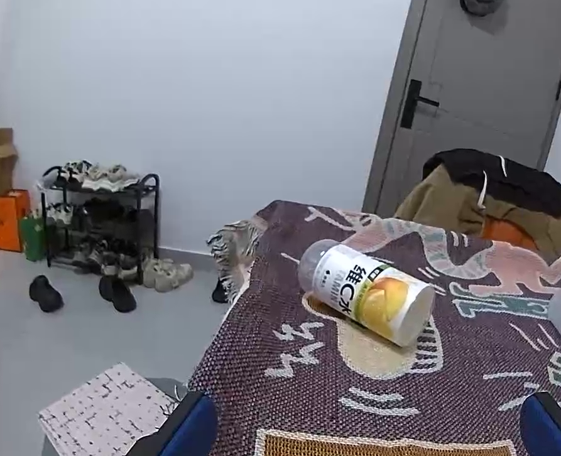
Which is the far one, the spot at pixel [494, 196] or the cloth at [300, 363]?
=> The spot at pixel [494, 196].
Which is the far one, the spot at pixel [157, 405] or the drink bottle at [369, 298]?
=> The spot at pixel [157, 405].
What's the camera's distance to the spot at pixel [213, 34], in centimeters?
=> 168.7 centimeters.
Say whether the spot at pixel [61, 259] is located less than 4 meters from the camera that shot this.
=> Yes.
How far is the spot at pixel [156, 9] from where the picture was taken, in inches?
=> 65.3 inches.
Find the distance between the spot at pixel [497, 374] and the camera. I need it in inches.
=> 11.7 inches.
